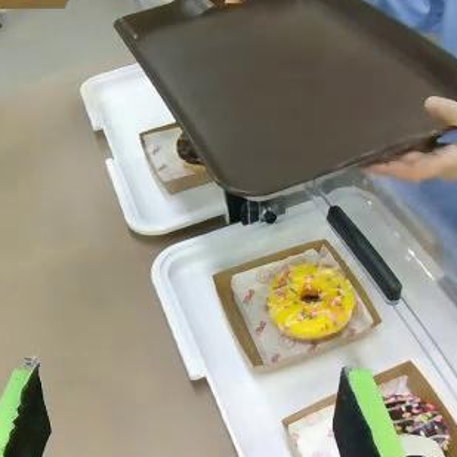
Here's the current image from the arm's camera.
Wider than 20 centimetres? I mean the yellow donut.
No.

Could you tell me whether the box near <283, 351> would fit into a gap 34 centimetres wide?
Yes.

